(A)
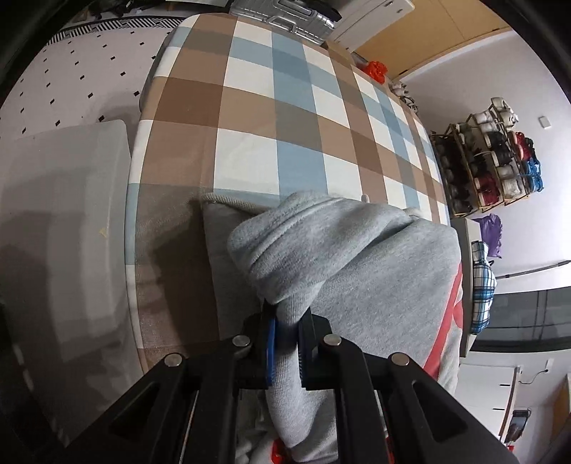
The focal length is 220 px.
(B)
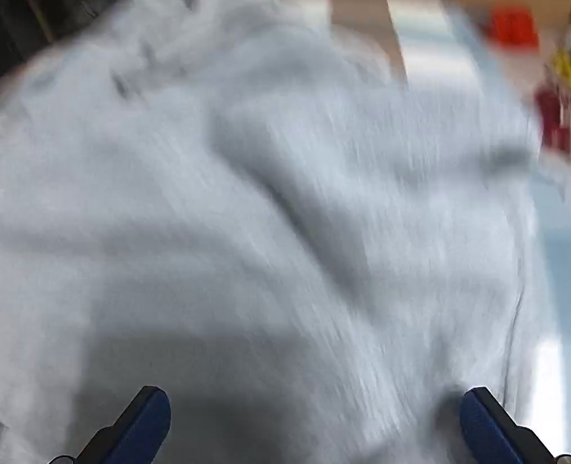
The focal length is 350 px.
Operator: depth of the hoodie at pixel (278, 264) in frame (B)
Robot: 140 millimeters.
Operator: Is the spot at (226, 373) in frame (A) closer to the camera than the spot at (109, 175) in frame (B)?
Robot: Yes.
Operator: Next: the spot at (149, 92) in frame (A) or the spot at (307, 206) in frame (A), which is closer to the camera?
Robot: The spot at (307, 206) in frame (A).
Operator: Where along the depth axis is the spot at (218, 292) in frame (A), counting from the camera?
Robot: 157 millimeters.
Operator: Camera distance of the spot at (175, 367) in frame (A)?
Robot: 65 millimeters.
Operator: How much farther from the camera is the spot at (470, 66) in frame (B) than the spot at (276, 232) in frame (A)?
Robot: 134 millimeters.
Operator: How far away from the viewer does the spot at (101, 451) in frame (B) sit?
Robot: 66 millimeters.
